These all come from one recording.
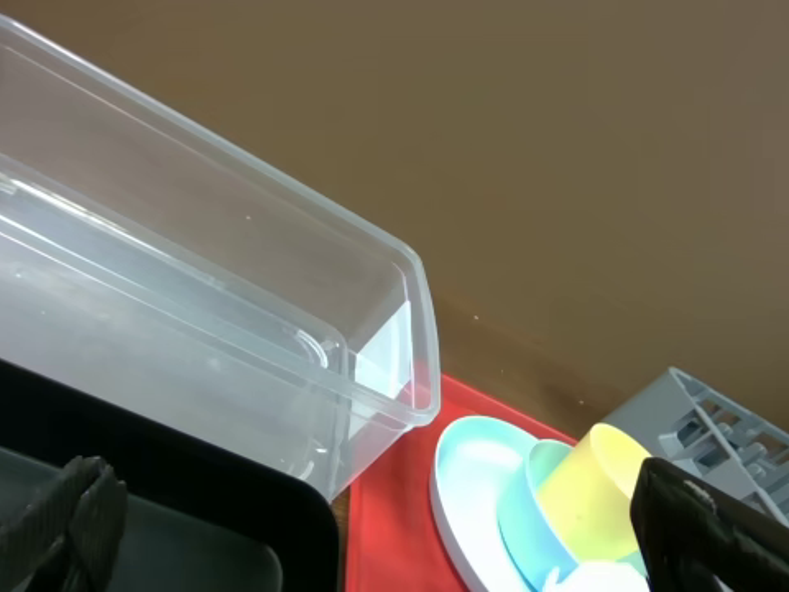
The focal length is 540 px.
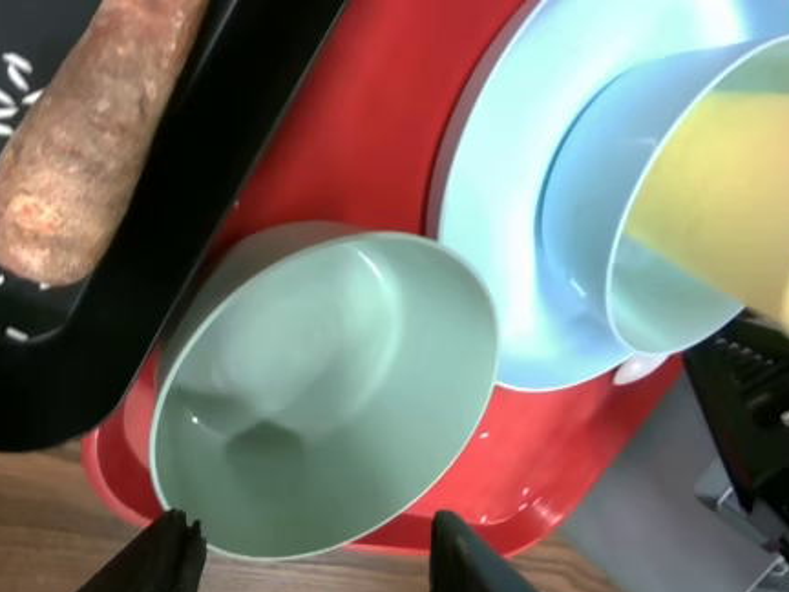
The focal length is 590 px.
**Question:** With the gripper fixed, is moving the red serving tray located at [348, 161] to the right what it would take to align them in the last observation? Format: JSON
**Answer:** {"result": false}

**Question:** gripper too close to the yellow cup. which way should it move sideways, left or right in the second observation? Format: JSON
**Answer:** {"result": "left"}

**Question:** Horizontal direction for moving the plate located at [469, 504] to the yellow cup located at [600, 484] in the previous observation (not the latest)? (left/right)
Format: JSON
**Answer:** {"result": "right"}

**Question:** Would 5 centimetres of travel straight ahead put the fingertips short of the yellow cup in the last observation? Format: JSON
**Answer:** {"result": true}

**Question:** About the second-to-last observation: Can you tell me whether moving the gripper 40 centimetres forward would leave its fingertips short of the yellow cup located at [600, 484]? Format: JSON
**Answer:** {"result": false}

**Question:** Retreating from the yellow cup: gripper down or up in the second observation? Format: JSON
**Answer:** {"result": "down"}

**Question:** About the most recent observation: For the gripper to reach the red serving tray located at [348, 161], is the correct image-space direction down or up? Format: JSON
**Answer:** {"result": "up"}

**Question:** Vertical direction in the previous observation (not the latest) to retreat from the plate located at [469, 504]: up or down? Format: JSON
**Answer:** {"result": "up"}

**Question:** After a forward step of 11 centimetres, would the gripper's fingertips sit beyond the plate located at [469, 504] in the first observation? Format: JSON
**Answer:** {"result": false}

